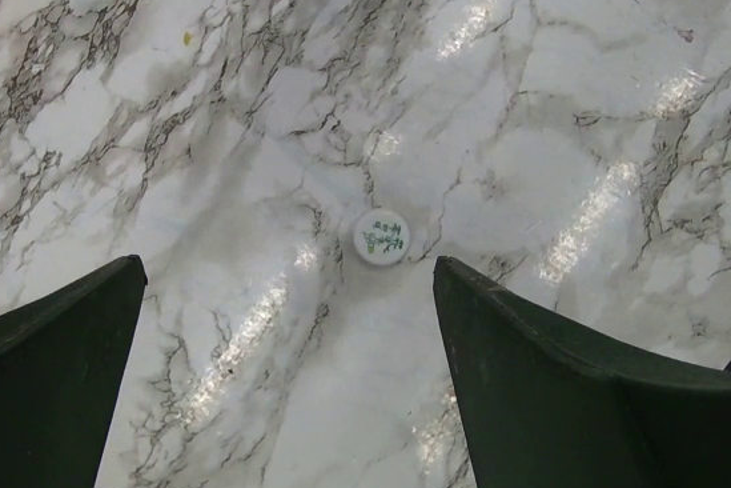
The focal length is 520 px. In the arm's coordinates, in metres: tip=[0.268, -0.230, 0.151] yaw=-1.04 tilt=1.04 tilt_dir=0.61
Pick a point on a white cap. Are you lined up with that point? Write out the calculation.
White cap: at (380, 236)
Spot straight below the gripper: (330, 279)
Offset right in the picture ≈ 0.027 m
Offset up in the picture ≈ 0.021 m
Picture right, in the arm's axes = (cos(yaw), sin(yaw)) = (cos(-1.04), sin(-1.04)) = (0.506, -0.862)
Picture up, in the arm's axes = (-sin(yaw), cos(yaw)) = (0.862, 0.506)
Move = offset right * picture right + offset up * picture up = 0.027 * (0.506, -0.862) + 0.021 * (0.862, 0.506) = (0.032, -0.013) m
Target = tip + move = (0.268, -0.230) + (0.032, -0.013) = (0.300, -0.243) m
Length of the move = sqrt(0.032^2 + (-0.013)^2) = 0.035 m
Lined up (within 0.02 m)? 0.035 >= 0.02, so no
